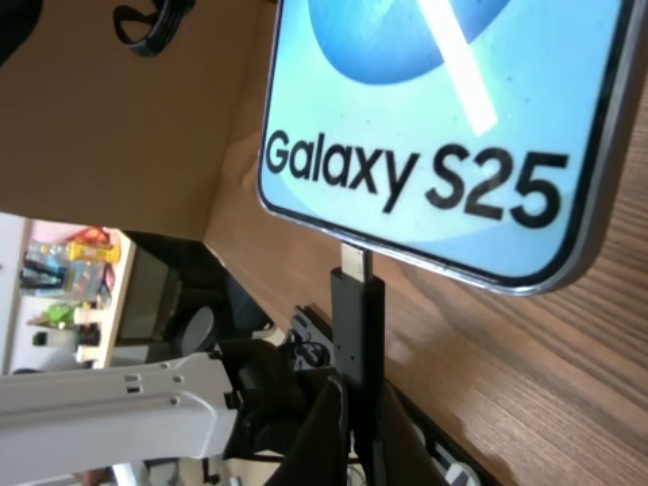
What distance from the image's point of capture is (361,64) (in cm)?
7.2

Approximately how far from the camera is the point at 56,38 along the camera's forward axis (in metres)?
0.67

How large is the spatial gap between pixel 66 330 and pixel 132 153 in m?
1.61

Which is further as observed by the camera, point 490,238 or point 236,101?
point 236,101

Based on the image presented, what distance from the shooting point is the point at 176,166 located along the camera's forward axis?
2.660 feet

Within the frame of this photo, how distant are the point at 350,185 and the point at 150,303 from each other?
92.88 inches

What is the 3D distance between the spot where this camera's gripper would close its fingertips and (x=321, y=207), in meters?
0.04

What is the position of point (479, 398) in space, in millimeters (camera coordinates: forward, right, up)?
(341, 125, -125)

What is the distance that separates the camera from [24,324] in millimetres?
2171

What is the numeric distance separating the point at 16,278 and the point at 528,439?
2.45 meters

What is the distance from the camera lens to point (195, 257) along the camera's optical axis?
117.5 centimetres

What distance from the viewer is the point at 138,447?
0.30 m

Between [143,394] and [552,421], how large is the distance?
11.00 inches

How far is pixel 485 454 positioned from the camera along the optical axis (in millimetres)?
331

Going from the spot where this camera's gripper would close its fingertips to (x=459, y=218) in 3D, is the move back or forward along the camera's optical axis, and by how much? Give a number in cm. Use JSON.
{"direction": "back", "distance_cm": 3.7}

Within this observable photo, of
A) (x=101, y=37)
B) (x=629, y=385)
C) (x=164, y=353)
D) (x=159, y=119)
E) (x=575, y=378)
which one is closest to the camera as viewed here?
(x=629, y=385)

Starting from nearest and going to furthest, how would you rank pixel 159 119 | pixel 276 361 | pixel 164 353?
pixel 276 361, pixel 159 119, pixel 164 353

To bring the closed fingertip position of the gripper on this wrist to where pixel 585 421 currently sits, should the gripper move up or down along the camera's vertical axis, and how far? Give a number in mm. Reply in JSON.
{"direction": "down", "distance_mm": 84}

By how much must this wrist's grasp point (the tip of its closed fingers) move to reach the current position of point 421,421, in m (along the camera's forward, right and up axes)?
(0.282, 0.078, -0.122)

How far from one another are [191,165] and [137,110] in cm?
12.5

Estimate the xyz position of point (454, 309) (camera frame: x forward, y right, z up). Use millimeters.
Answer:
(371, 113, -58)

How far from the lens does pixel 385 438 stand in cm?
6.6

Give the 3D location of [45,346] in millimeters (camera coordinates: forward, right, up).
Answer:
(2155, -1301, -485)

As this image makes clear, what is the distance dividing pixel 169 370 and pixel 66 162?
1.800 ft

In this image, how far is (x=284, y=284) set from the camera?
610 mm

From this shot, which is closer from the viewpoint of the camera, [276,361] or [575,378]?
[575,378]

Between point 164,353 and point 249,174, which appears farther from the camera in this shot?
point 164,353
